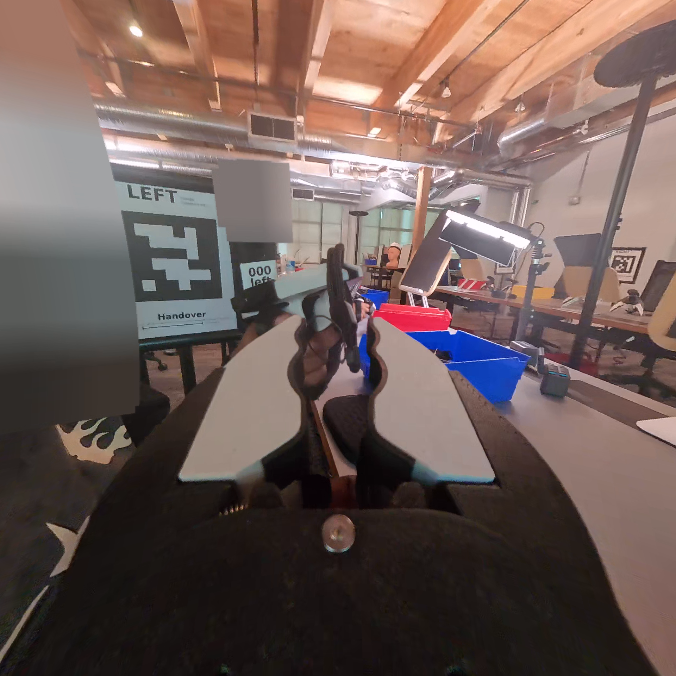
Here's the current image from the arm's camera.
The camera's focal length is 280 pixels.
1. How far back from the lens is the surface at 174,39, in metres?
The range from the camera to the surface at 174,39 is 3.360 m.
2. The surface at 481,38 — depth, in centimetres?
The surface at 481,38 has a depth from the camera of 318.8 cm.
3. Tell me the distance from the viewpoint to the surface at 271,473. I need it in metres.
The depth of the surface at 271,473 is 0.067 m.
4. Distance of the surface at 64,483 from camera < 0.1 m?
no
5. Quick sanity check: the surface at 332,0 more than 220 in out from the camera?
no
